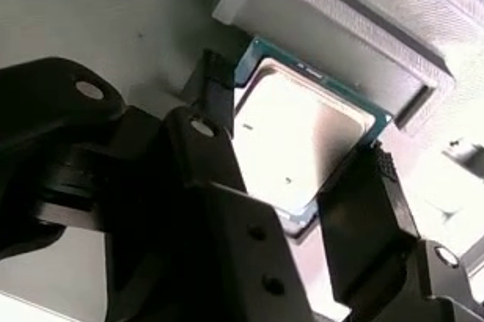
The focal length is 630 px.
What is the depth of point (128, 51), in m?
0.152
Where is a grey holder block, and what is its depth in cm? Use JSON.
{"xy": [275, 0], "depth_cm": 13.6}
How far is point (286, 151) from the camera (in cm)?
15.4
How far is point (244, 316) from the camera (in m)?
0.077
